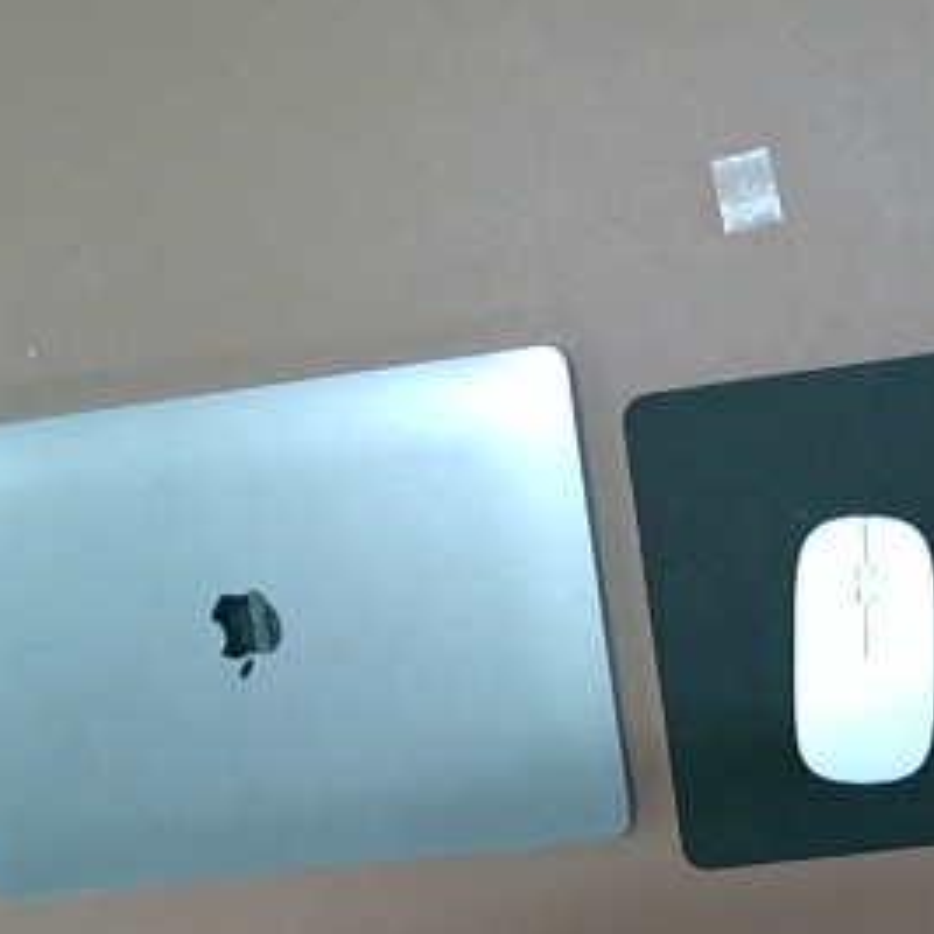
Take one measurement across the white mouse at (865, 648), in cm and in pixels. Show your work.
Real size ≈ 11.4 cm
Opposite edges: (865, 515), (865, 781)
Size in pixels = 781 - 515 = 266 px
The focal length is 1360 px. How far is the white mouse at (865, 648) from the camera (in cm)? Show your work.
Depth = focal length × real size / size in pixels = 1360 × 11.4 / 266 = 58.3 cm
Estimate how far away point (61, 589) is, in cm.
59.2
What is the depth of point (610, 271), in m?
0.559
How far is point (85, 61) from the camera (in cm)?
56.1
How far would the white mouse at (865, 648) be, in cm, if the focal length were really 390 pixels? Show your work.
Depth = focal length × real size / size in pixels = 390 × 11.4 / 266 = 16.7 cm
